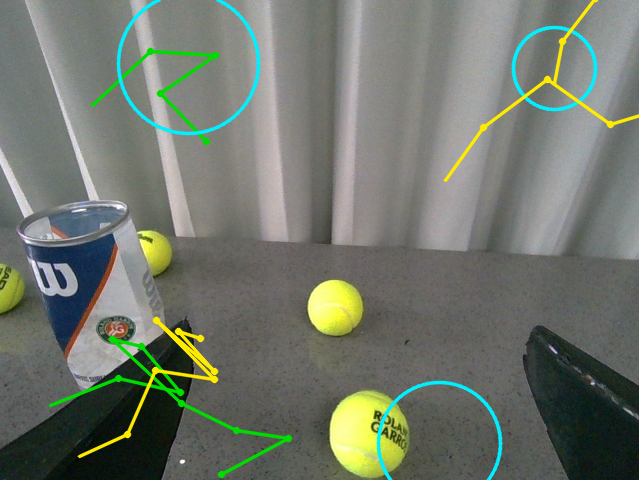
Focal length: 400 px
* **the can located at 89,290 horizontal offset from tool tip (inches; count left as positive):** +7
